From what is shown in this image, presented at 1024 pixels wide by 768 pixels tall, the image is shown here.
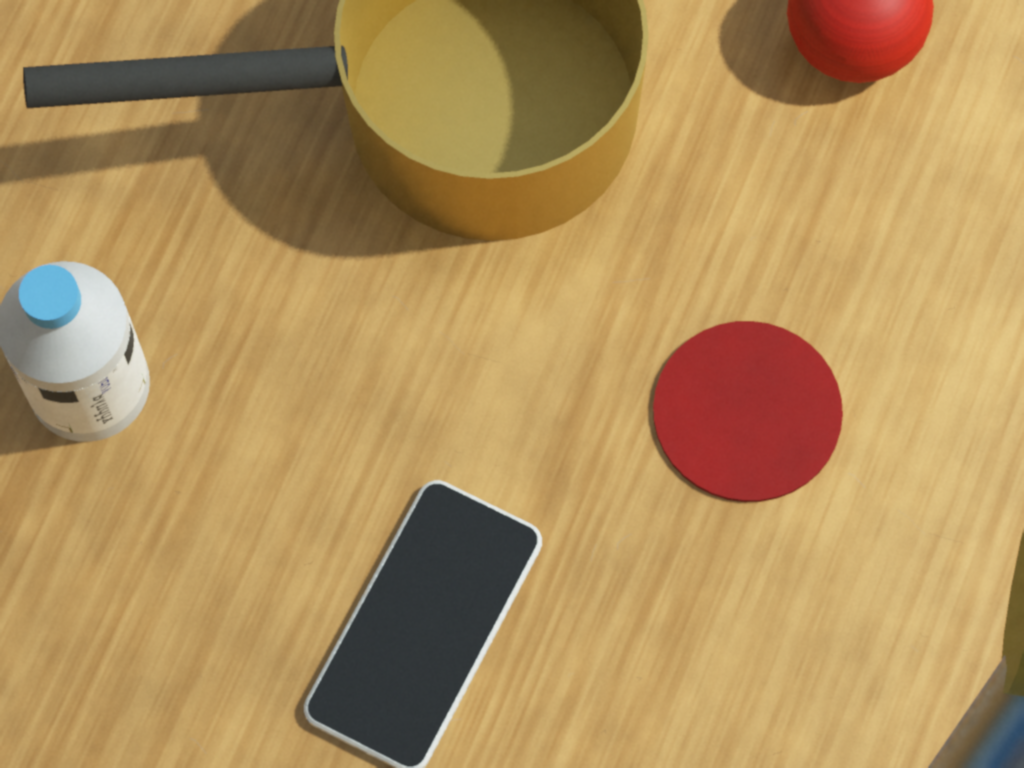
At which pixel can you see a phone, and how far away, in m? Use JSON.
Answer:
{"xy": [423, 626], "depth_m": 1.547}

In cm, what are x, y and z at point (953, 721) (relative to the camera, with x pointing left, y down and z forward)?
(-23.4, 17.9, 153.7)

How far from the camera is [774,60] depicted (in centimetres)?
166.4

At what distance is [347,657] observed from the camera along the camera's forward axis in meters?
1.542

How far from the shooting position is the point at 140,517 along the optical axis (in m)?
1.577

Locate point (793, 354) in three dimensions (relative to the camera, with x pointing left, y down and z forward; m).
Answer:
(-0.156, -0.016, 1.601)

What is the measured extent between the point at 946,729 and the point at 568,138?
39.4cm

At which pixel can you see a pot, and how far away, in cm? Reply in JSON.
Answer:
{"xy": [439, 101], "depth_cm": 165.2}

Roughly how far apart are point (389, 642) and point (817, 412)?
0.267 metres

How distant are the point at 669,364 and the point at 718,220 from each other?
9.2 centimetres

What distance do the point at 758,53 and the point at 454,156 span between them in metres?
0.186

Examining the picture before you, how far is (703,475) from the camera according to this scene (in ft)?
5.178

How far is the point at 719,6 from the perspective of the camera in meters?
1.675

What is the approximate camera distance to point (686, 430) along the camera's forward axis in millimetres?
1587

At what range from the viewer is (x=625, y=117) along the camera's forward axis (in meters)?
1.563

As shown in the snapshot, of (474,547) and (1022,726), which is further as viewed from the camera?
(474,547)

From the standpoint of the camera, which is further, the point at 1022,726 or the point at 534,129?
the point at 534,129

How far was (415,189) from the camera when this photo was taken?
1584 mm
